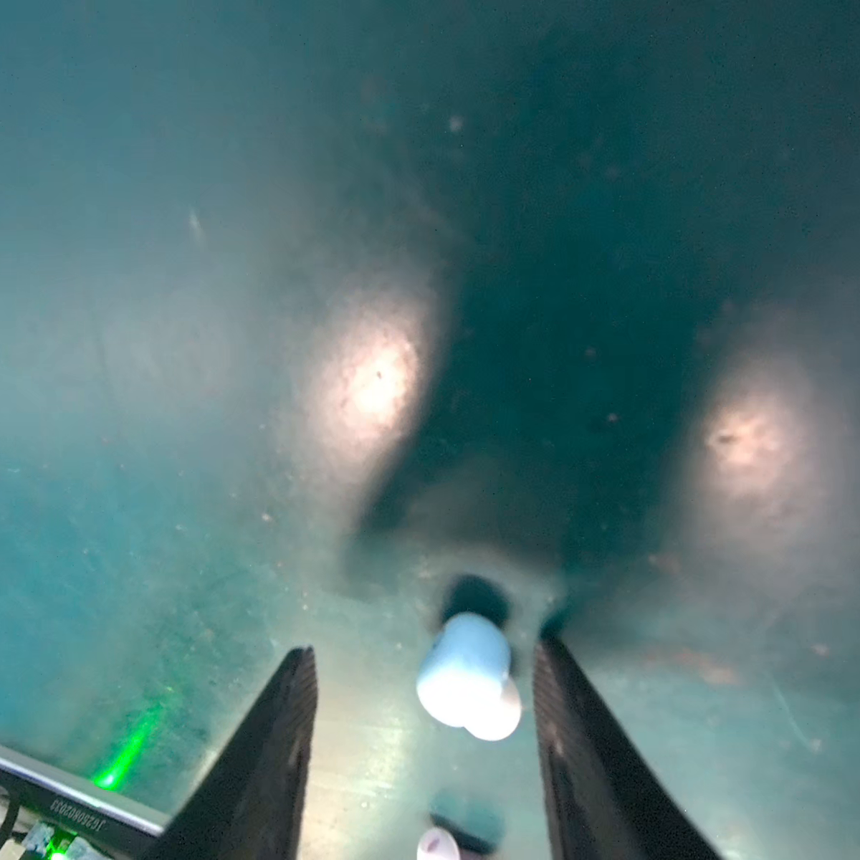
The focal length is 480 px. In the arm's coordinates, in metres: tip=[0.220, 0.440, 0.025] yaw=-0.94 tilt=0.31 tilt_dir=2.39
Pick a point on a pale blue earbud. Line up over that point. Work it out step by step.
Pale blue earbud: pixel (467, 675)
Where the gripper would land: (414, 665)
Offset right in the image: about 0.011 m
Offset up in the image: about 0.008 m (measured in the arm's xy plane; from this camera angle, the point appears below the landing spot)
Image right, in the arm's axes = (cos(yaw), sin(yaw)) = (cos(-0.94), sin(-0.94)) = (0.590, -0.808)
Image up, in the arm's axes = (-sin(yaw), cos(yaw)) = (0.808, 0.590)
Move = offset right * image right + offset up * image up = 0.011 * (0.590, -0.808) + 0.008 * (0.808, 0.590) = (0.013, -0.004) m
Target = tip + move = (0.220, 0.440) + (0.013, -0.004) = (0.233, 0.436) m
Length of the move = sqrt(0.013^2 + (-0.004)^2) = 0.014 m
Lined up before moving (within 0.02 m)? 0.014 < 0.02, so yes
